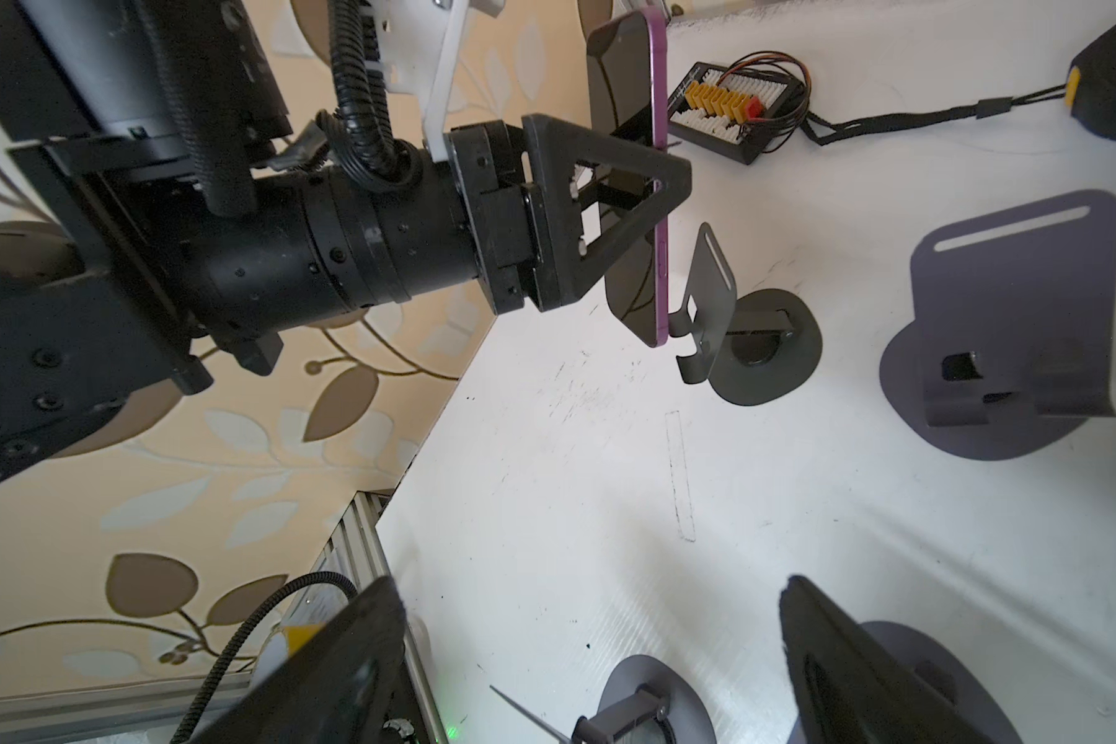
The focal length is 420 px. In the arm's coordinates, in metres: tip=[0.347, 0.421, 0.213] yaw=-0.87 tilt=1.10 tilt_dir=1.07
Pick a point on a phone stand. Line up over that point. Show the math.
Phone stand: at (709, 291)
Spot straight below the gripper: (795, 605)
Gap right in the picture ≈ 0.009 m (measured parallel to the ground, though from here the point appears left of the landing spot)
Gap up in the picture ≈ 0.150 m
Picture right, in the arm's axes = (cos(yaw), sin(yaw)) = (cos(-0.87), sin(-0.87)) = (0.645, -0.764)
Picture up, in the arm's axes = (-sin(yaw), cos(yaw)) = (0.764, 0.645)
Move = gap right × picture right + gap up × picture up = 0.009 × (0.645, -0.764) + 0.150 × (0.764, 0.645) = (0.120, 0.090) m
Goal = tip + move = (0.347, 0.421) + (0.120, 0.090) = (0.467, 0.511) m
Distance to move = √(0.120² + 0.090²) = 0.150 m
Lined up already (within 0.02 m)? 0.150 ≥ 0.02, so no
